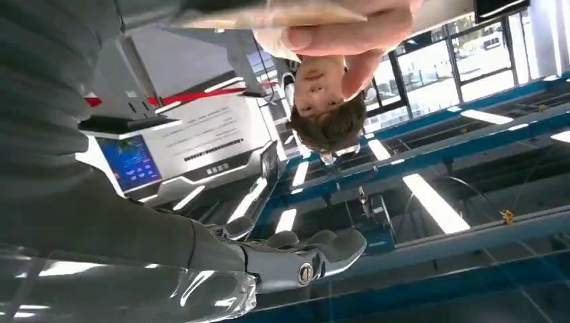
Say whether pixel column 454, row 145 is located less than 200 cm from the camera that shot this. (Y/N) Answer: N
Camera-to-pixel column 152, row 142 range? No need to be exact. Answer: 691 cm
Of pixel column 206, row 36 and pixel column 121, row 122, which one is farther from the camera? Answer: pixel column 206, row 36
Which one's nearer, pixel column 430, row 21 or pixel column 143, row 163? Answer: pixel column 430, row 21
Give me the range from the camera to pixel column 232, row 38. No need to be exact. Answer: 335 cm
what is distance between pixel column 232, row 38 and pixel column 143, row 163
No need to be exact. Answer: 451 cm
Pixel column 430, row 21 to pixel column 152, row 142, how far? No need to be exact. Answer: 627 cm
